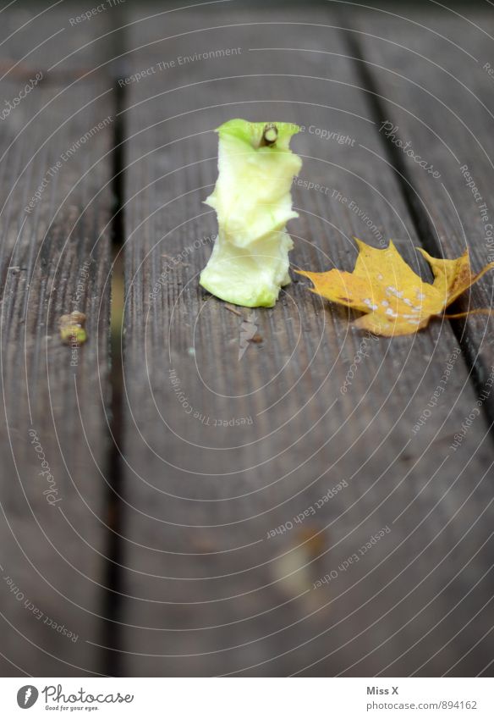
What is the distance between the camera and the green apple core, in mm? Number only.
422

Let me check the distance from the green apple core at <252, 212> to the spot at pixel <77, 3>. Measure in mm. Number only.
203

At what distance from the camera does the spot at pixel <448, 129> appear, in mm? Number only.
518

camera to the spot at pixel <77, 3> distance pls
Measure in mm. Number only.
570

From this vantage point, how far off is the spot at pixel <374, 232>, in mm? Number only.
458

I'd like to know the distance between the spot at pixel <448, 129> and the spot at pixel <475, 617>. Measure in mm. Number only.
232

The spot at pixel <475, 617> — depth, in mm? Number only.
364

